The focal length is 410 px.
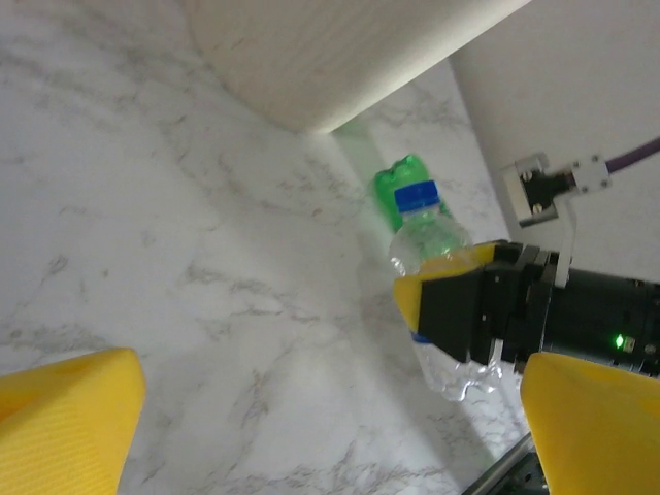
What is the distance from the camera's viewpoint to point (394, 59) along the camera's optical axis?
0.315 m

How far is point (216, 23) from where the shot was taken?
1.102 feet

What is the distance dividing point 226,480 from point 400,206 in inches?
8.70

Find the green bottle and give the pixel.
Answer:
[392,186]

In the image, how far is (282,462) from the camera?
29.9 cm

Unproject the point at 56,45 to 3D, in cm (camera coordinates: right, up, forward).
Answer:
(-19.6, 14.4, 28.7)

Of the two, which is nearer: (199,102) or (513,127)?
(199,102)

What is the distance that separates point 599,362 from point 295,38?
0.296m

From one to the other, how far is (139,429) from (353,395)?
18.1 cm

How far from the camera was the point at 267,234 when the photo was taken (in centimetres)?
35.7

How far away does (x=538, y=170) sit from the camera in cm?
22.5

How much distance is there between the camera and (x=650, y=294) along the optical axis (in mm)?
218

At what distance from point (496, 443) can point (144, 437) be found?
40.4cm

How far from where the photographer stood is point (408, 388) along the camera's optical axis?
410 millimetres

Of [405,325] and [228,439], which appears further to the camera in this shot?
[405,325]

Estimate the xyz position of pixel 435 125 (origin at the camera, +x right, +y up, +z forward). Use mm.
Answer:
(167, 188, 628)

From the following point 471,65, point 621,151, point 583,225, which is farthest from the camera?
point 471,65

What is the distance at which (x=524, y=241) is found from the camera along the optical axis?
2.336ft

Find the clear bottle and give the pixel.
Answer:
[438, 242]
